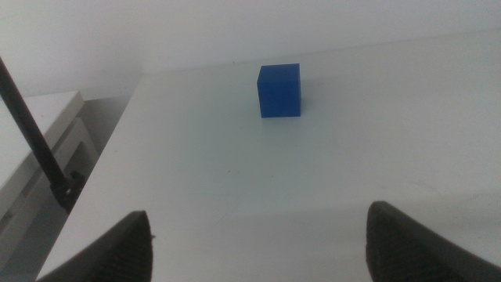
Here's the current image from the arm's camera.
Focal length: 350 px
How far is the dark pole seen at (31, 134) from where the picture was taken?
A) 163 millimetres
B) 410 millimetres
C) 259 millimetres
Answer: B
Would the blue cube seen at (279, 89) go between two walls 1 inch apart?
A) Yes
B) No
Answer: B
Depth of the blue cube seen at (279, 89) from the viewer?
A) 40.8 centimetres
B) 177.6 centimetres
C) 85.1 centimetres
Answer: A
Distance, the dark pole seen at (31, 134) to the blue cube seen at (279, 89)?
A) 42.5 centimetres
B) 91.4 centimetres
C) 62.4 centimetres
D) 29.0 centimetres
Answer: D
